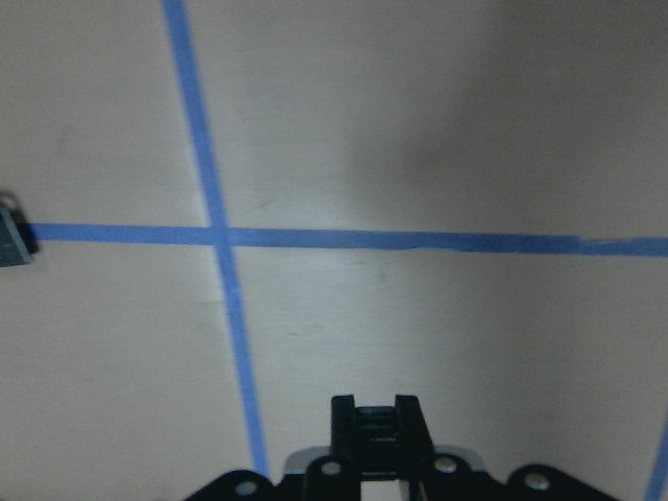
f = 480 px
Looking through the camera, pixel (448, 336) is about 27 cm away.
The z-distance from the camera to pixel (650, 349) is 26 cm.
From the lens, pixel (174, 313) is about 28 cm away.
